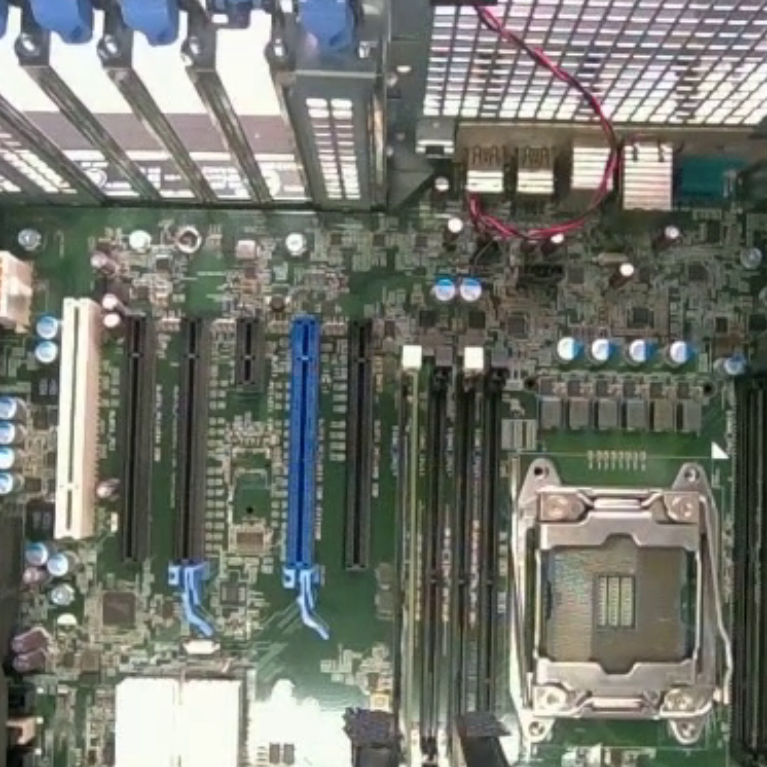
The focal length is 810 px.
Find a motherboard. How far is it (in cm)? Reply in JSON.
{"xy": [412, 467], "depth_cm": 30.3}
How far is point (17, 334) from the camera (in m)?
0.30
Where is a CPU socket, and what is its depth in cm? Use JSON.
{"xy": [617, 630], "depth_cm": 30.0}
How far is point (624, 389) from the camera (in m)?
0.30
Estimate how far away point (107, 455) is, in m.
0.30
